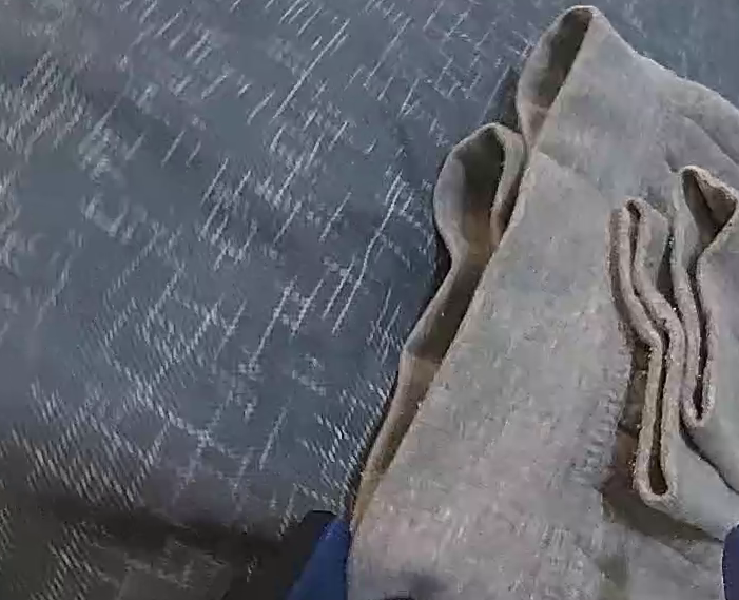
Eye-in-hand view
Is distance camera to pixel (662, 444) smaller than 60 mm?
no
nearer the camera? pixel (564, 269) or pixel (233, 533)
pixel (233, 533)
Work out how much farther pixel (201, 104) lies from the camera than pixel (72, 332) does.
28 mm
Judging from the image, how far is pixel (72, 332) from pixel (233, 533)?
49 mm
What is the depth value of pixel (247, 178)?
145 mm
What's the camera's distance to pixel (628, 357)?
136 mm
